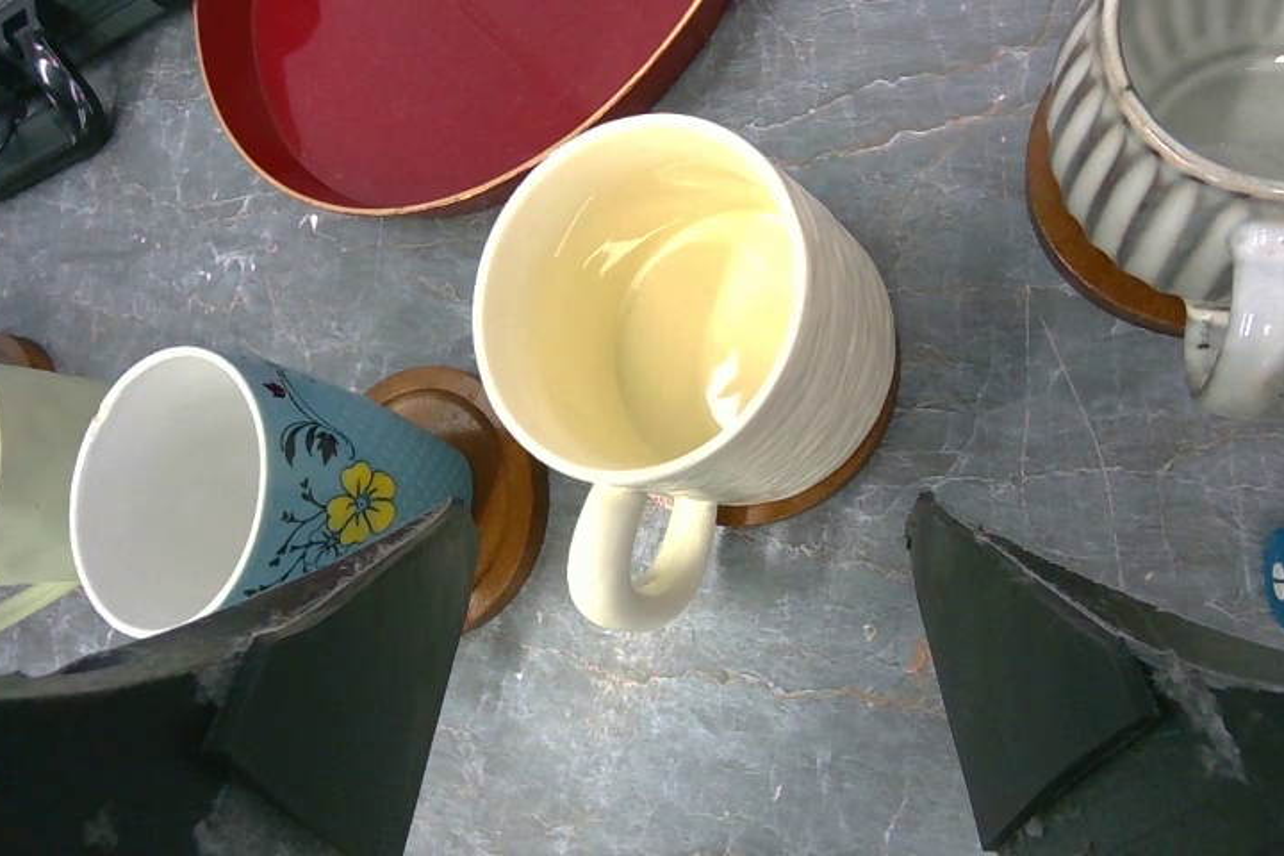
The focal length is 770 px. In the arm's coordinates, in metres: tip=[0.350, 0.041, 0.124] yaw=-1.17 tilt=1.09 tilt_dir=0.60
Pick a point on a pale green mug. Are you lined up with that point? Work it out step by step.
Pale green mug: pixel (22, 411)
Where the gripper would land if lowered vertically: (816, 535)
Error right in the image ~ -0.273 m
Error up in the image ~ 0.044 m
Image right, in the arm's axes = (cos(yaw), sin(yaw)) = (cos(-1.17), sin(-1.17)) = (0.390, -0.921)
Image up, in the arm's axes = (-sin(yaw), cos(yaw)) = (0.921, 0.390)
Move = error right * image right + error up * image up = -0.273 * (0.390, -0.921) + 0.044 * (0.921, 0.390) = (-0.066, 0.269) m
Goal = tip + move = (0.350, 0.041) + (-0.066, 0.269) = (0.284, 0.310) m
Length of the move = sqrt((-0.066)**2 + 0.269**2) = 0.277 m
Lined up (within 0.02 m)? 0.277 >= 0.02, so no
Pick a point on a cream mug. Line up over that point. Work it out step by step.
Cream mug: pixel (683, 337)
Where the gripper would land if lowered vertically: (816, 535)
Error right in the image ~ -0.040 m
Error up in the image ~ 0.067 m
Image right, in the arm's axes = (cos(yaw), sin(yaw)) = (cos(-1.17), sin(-1.17)) = (0.390, -0.921)
Image up, in the arm's axes = (-sin(yaw), cos(yaw)) = (0.921, 0.390)
Move = error right * image right + error up * image up = -0.040 * (0.390, -0.921) + 0.067 * (0.921, 0.390) = (0.046, 0.063) m
Goal = tip + move = (0.350, 0.041) + (0.046, 0.063) = (0.396, 0.104) m
Length of the move = sqrt(0.046**2 + 0.063**2) = 0.078 m
Already lined up (within 0.02 m)? 0.078 >= 0.02, so no
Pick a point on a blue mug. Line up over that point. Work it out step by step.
Blue mug: pixel (222, 530)
Where the gripper would land if lowered vertically: (816, 535)
Error right in the image ~ -0.179 m
Error up in the image ~ 0.001 m
Image right, in the arm's axes = (cos(yaw), sin(yaw)) = (cos(-1.17), sin(-1.17)) = (0.390, -0.921)
Image up, in the arm's axes = (-sin(yaw), cos(yaw)) = (0.921, 0.390)
Move = error right * image right + error up * image up = -0.179 * (0.390, -0.921) + 0.001 * (0.921, 0.390) = (-0.069, 0.165) m
Goal = tip + move = (0.350, 0.041) + (-0.069, 0.165) = (0.281, 0.206) m
Length of the move = sqrt((-0.069)**2 + 0.165**2) = 0.179 m
Already lined up (within 0.02 m)? 0.179 >= 0.02, so no
